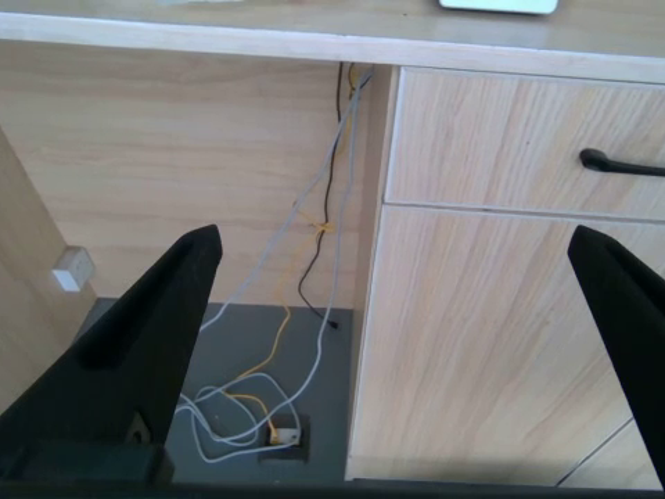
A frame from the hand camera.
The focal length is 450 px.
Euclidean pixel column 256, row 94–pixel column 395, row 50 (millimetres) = 655
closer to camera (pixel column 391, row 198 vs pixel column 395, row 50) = pixel column 395, row 50
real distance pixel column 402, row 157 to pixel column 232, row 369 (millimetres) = 1020
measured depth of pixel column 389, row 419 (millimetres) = 729
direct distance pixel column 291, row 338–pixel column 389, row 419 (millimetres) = 607
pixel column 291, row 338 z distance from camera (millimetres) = 1301
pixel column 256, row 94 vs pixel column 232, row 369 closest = pixel column 256, row 94
